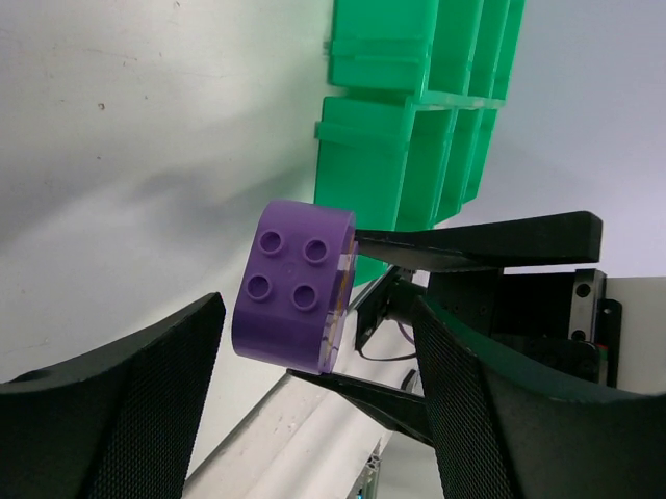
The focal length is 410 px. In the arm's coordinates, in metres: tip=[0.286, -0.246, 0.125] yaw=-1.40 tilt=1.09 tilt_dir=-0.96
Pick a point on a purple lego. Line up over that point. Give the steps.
Purple lego: at (292, 301)
Going straight down, the gripper lands at: (118, 230)
Error right in the picture ≈ -0.017 m (measured parallel to the ground, though from here the point appears right of the landing spot)
Error up in the picture ≈ 0.010 m (measured parallel to the ground, though from here the point appears below the landing spot)
Picture right, in the arm's axes = (cos(yaw), sin(yaw)) = (cos(-1.40), sin(-1.40)) = (0.170, -0.985)
Picture up, in the arm's axes = (-sin(yaw), cos(yaw)) = (0.985, 0.170)
Move = error right · picture right + error up · picture up = -0.017 · (0.170, -0.985) + 0.010 · (0.985, 0.170) = (0.007, 0.018) m
New position = tip + move = (0.286, -0.246) + (0.007, 0.018) = (0.293, -0.228) m
Length of the move = √(0.007² + 0.018²) = 0.019 m
Lined up to begin with (within 0.02 m)? 0.019 < 0.02, so yes
